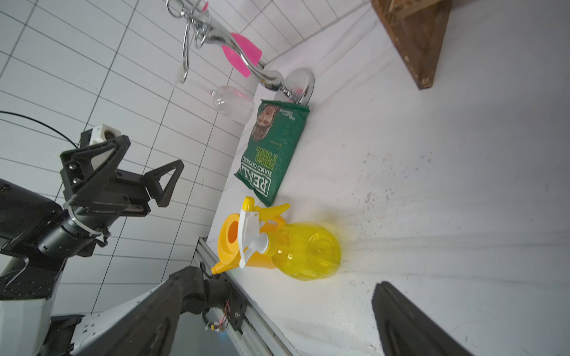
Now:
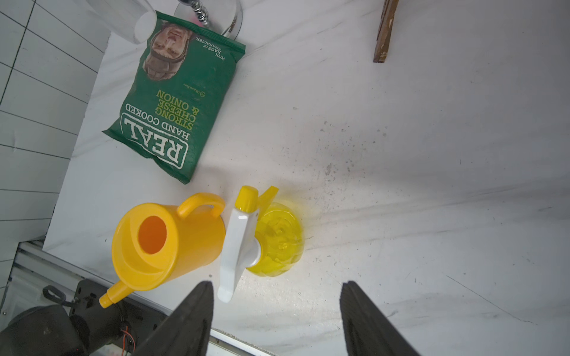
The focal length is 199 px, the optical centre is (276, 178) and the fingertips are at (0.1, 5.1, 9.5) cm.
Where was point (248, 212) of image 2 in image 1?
[248, 211]
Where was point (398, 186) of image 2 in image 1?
[443, 217]
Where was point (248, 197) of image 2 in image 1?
[248, 201]
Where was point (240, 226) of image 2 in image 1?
[242, 218]
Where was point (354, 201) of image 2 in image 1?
[391, 230]
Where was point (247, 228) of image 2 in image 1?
[247, 220]
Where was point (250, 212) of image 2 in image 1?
[249, 211]
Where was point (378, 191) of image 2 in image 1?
[418, 221]
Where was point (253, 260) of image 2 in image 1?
[262, 247]
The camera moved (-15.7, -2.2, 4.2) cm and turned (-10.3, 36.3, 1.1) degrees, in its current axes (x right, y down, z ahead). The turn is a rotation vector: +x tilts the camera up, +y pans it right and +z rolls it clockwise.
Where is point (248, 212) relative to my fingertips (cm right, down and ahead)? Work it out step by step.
Same point in image 1: (248, 211)
Lens distortion: small
With the camera's turn undone = (248, 211) rotated by (10.3, -36.3, -1.1) degrees = (84, 181)
Disparity in x = 84 - 248 = -164 px
Pixels from centre = 84 - 276 = -192 px
Depth = (focal length * move right - pixels from centre * move ahead) / disparity = (199 * (-15.7) - (-192) * 4.2) / (-164) = (-3124.3 - (-806.4)) / (-164) = -2317.9 / (-164) = 14.1 cm
Right of the camera ≈ -2.0 cm
Down from the camera ≈ 2.2 cm
From the fingertips = (right, down, depth) - fingertips = (-2.0, 2.2, 14.1) - (0.1, 5.1, 9.5) = (-2.1, -2.9, 4.6) cm
Would the fingertips close on that exact spot? no
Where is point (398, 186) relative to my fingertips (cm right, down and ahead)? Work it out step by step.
Same point in image 1: (443, 217)
Lens distortion: small
With the camera's turn undone = (443, 217) rotated by (10.3, -36.3, -1.1) degrees = (288, 174)
Disparity in x = 288 - 398 = -110 px
Pixels from centre = 288 - 276 = 12 px
Depth = (focal length * move right - pixels from centre * move ahead) / disparity = (199 * (-15.7) - 12 * 4.2) / (-110) = (-3124.3 - 50.4) / (-110) = -3174.7 / (-110) = 28.9 cm
Right of the camera = (x - centre x) * depth / focal length = (398 - 276) * 28.9 / 199 = 17.7 cm
Down from the camera = (y - centre y) * depth / focal length = (186 - 178) * 28.9 / 199 = 1.2 cm
From the fingertips = (right, down, depth) - fingertips = (17.7, 1.2, 28.9) - (0.1, 5.1, 9.5) = (17.6, -3.9, 19.4) cm
Would the fingertips close on that exact spot? no
